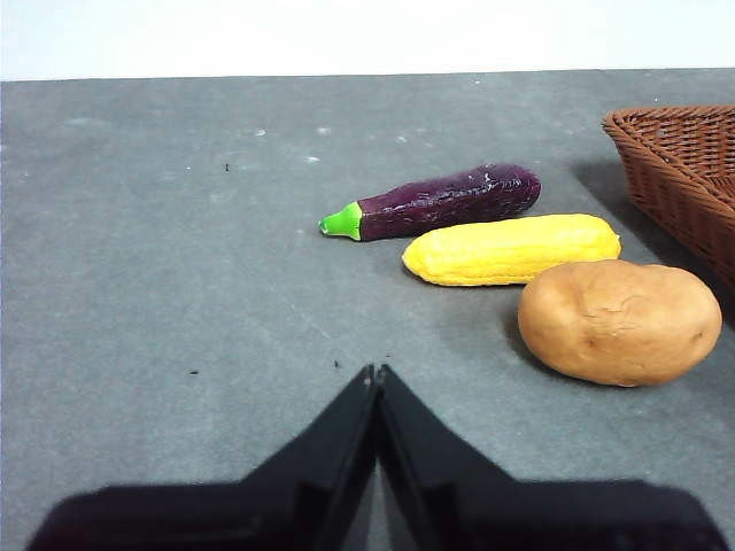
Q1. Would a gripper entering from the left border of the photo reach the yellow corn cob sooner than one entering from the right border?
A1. no

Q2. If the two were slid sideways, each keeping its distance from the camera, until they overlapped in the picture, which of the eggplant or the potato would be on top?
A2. the potato

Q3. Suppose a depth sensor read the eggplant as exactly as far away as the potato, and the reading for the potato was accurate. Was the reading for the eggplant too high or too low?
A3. too low

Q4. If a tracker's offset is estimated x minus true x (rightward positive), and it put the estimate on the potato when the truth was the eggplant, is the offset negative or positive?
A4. positive

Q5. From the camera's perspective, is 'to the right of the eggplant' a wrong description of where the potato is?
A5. no

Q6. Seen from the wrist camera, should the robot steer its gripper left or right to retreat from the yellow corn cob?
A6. left

